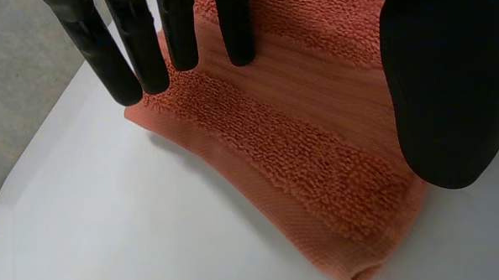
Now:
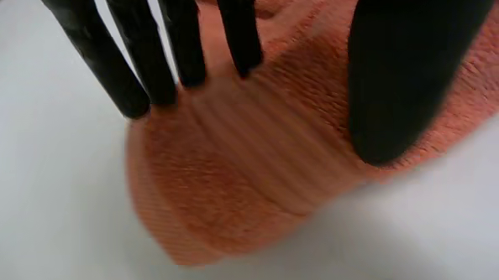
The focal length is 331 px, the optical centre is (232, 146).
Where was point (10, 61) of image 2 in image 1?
[93, 105]
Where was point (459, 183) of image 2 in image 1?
out of view
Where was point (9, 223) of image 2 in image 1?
[98, 245]
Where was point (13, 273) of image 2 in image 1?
out of view
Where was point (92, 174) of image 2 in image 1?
[165, 182]
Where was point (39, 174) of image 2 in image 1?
[119, 194]
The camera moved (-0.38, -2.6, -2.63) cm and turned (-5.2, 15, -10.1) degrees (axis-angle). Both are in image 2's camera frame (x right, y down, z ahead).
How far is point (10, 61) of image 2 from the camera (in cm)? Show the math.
Match in image 1: (93, 105)
Lens distortion: small
Corrected for the turn = (93, 105) rotated by (5.2, -15, 10.1) degrees = (-14, 28)
Disparity in y = 28 - 61 = -33 px
Pixels from centre = 28 - 146 = -118 px
Depth = (focal length × move down - pixels from centre × move ahead) / disparity = (331 × (-2.6) - (-118) × (-2.63)) / (-33) = (-860.6 - 310.34) / (-33) = -1170.94 / (-33) = 35.5 cm
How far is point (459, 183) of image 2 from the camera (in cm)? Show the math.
Match in image 1: out of view, so can't triangulate
Depth by eye ≈ 12.6 cm
